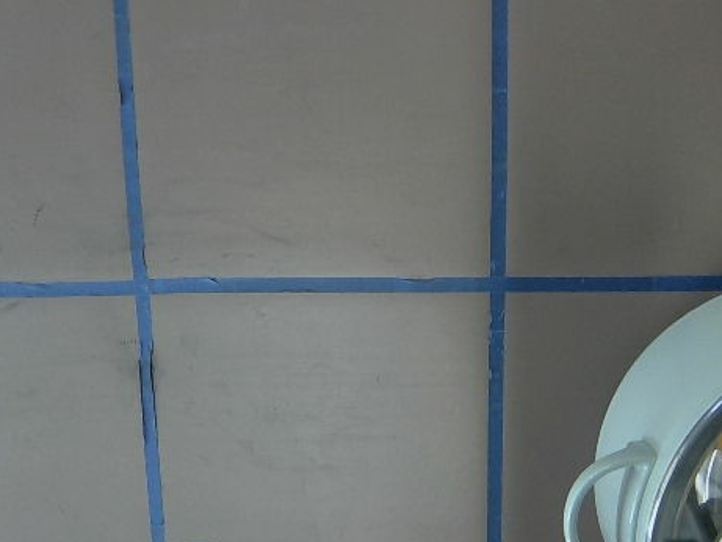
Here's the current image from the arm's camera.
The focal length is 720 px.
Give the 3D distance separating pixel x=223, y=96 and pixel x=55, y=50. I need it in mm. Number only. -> 115
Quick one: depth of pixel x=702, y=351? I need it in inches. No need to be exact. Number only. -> 14
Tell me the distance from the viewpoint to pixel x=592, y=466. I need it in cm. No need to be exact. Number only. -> 35
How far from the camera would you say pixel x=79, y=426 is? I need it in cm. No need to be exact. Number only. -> 51
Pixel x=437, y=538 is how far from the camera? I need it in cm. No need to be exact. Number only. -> 49
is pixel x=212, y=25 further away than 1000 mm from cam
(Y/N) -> N
